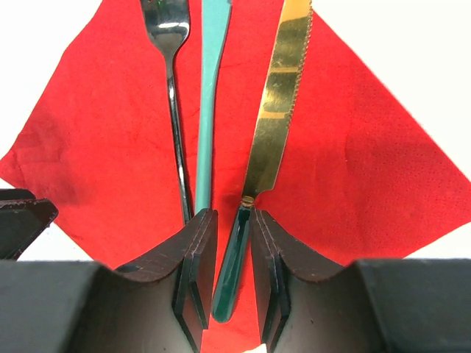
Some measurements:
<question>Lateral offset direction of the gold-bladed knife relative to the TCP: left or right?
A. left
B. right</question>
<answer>B</answer>
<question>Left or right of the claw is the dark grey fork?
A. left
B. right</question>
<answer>A</answer>
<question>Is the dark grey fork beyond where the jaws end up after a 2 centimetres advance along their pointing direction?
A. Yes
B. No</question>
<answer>A</answer>
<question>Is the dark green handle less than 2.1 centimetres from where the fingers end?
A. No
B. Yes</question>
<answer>A</answer>
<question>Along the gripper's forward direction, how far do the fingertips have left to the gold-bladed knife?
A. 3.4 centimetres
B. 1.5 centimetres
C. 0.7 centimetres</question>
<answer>A</answer>
